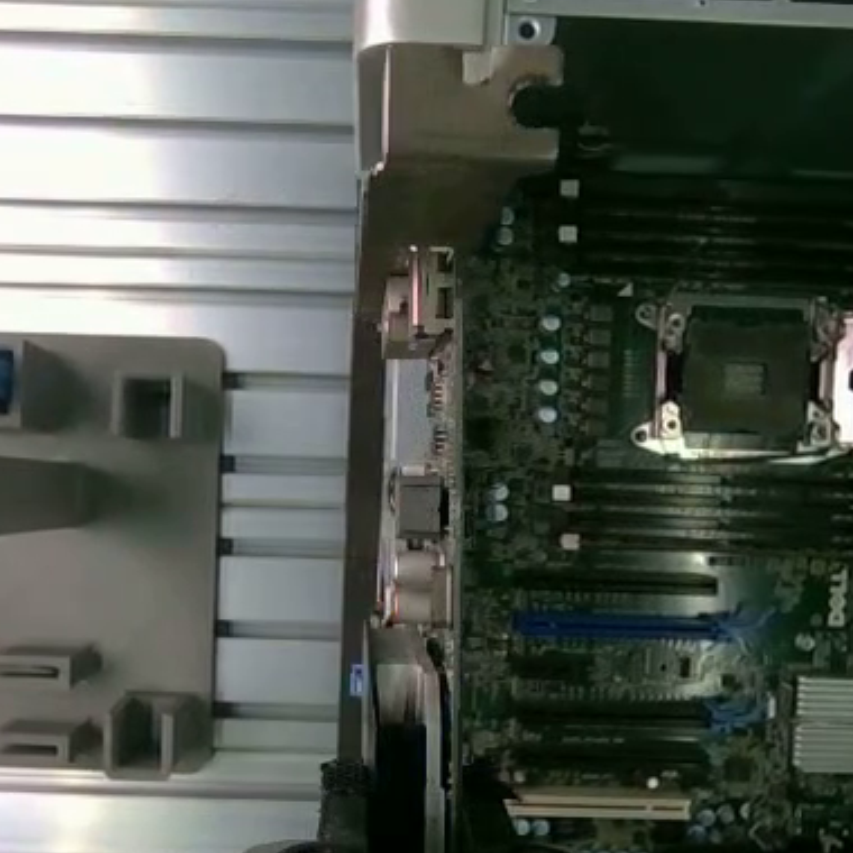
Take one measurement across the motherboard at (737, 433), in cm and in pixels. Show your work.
True size: about 30.3 cm
Endpoints: (719, 843), (749, 188)
Size in pixels = sqrt((749 - 719)^2 + (843 - 188)^2) = 656 px
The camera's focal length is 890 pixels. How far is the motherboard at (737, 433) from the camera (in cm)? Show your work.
Depth = focal length * true size / size in pixels = 890 * 30.3 / 656 = 41.1 cm
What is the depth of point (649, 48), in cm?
27.4
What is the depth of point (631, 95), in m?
0.32
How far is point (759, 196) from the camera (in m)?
0.40
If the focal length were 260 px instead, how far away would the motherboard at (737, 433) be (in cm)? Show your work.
Depth = focal length * true size / size in pixels = 260 * 30.3 / 656 = 12.0 cm
